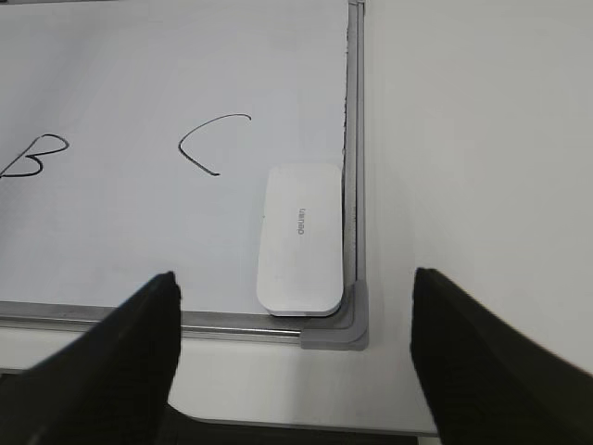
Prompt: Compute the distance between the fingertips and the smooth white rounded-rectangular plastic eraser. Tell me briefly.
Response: Distance is 20.6 centimetres.

